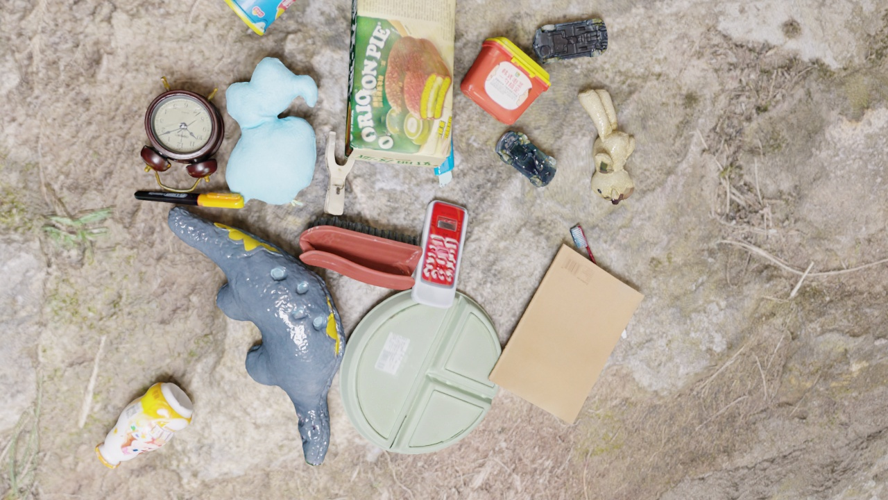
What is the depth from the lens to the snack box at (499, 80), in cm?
78.7
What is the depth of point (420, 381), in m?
0.821
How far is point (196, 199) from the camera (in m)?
0.721
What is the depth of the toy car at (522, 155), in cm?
83.3
